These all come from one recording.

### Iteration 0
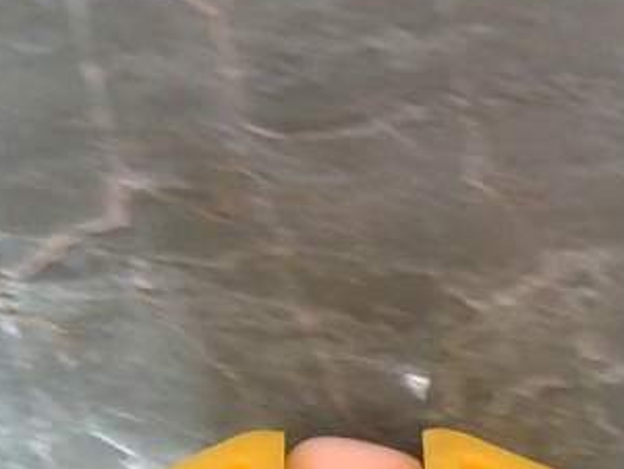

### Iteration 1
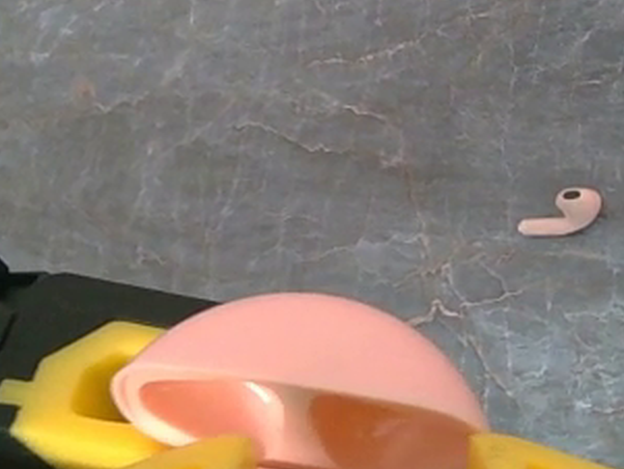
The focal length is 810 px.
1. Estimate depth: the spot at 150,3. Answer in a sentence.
From the viewpoint of this photo, the spot at 150,3 is 46.9 cm away.
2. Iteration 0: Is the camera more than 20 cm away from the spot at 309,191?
No
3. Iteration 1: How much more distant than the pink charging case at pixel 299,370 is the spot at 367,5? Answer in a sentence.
The front-to-back separation from the pink charging case at pixel 299,370 back to the spot at 367,5 is 27.8 cm.
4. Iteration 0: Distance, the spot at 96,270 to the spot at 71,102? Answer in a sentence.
The segment joining the spot at 96,270 and the spot at 71,102 has a length of 2.0 cm.
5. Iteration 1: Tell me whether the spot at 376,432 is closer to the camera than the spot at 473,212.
Yes
